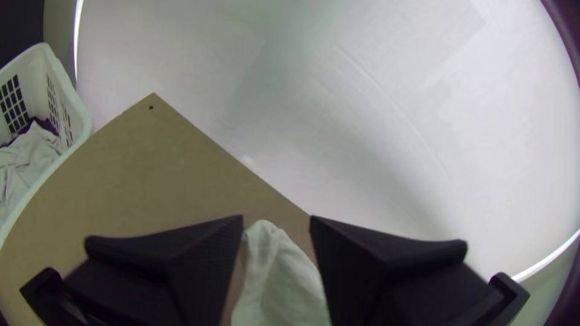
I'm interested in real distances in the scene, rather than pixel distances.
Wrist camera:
distance from the point at (321, 8) to the point at (269, 125) is roughly 0.184 m
The distance between the camera and the point at (269, 125) comes out to 0.309 m.
The depth of the point at (341, 91) is 0.239 m.
distance from the point at (341, 91) to the point at (411, 43) is roughly 0.111 m
Measured from the camera, the point at (411, 43) is 0.164 m away.
Between the point at (420, 130) and the point at (321, 8), the greater distance from the camera belongs to the point at (420, 130).
The camera is separated from the point at (206, 178) by 0.262 m.
The range from the camera to the point at (173, 61) is 0.275 m.
